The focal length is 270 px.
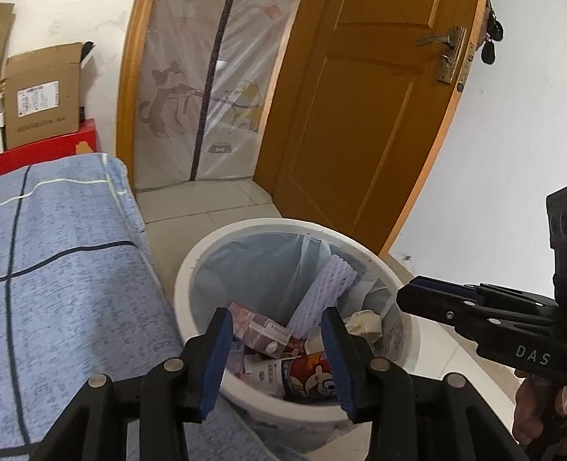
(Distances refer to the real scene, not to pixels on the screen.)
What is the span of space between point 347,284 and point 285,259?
85mm

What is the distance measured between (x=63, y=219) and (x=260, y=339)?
25.8 centimetres

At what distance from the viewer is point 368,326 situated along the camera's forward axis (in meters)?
0.27

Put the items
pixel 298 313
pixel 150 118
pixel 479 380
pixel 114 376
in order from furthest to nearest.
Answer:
pixel 150 118, pixel 479 380, pixel 298 313, pixel 114 376

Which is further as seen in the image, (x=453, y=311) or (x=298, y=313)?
(x=298, y=313)

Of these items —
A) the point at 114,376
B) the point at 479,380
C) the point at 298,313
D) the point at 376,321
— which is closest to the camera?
the point at 114,376

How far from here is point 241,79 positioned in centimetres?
118.8

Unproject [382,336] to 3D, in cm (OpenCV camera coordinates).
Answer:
(11.5, 12.0, 27.2)

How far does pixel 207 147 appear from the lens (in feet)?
4.38

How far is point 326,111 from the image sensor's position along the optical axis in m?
0.98

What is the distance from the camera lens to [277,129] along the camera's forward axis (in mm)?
1355

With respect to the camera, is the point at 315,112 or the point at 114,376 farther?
the point at 315,112

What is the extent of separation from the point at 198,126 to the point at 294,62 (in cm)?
59.1

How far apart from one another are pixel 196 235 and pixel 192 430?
1029mm

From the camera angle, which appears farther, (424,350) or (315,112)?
(315,112)

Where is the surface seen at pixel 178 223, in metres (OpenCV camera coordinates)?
(-0.467, -0.033, 1.117)

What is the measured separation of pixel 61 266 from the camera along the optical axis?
0.570ft

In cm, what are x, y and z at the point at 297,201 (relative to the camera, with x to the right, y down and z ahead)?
(6.5, -13.3, 120.7)

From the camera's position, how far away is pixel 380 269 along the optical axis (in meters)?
0.30

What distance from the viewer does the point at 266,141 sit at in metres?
1.46

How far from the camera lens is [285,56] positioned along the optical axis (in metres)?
1.19

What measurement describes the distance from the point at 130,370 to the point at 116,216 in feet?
0.63

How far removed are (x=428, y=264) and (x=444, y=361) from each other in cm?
42.3
